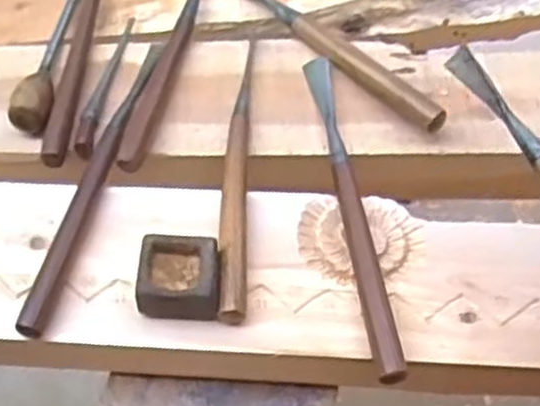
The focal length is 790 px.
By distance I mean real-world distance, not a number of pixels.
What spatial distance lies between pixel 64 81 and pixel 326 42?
0.20 m

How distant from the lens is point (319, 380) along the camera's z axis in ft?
1.69

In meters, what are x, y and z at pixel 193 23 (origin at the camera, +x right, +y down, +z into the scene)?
(-0.061, -0.142, 0.639)

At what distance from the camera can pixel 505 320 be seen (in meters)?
0.49

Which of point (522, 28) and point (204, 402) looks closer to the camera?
point (204, 402)

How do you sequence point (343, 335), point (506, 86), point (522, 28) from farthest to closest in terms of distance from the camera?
1. point (522, 28)
2. point (506, 86)
3. point (343, 335)

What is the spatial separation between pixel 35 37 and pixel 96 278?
0.25 m

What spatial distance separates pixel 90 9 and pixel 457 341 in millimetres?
383

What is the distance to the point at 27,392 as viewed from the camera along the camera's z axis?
1.03 m

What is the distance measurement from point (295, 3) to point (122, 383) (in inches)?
13.11

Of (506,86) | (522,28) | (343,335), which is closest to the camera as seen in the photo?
(343,335)

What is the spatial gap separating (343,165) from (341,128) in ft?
0.15

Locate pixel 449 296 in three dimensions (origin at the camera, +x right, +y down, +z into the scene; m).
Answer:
(0.113, 0.059, 0.497)

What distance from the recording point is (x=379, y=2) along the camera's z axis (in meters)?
0.67

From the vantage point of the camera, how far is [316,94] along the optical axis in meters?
0.59

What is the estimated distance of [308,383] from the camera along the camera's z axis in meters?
0.52

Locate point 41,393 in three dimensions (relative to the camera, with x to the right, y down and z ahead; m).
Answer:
(-0.306, 0.255, 1.030)

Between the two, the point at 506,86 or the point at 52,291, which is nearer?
the point at 52,291

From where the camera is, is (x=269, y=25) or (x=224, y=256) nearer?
(x=224, y=256)

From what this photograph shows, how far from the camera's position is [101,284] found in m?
0.50

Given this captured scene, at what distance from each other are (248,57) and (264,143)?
0.282 feet

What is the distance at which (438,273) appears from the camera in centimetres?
50.7

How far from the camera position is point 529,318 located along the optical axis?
489mm
